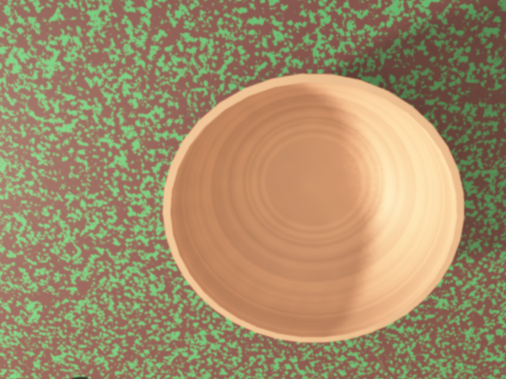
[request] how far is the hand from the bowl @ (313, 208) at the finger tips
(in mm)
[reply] Approx. 134 millimeters
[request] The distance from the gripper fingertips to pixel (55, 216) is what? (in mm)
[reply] Approx. 194 millimeters
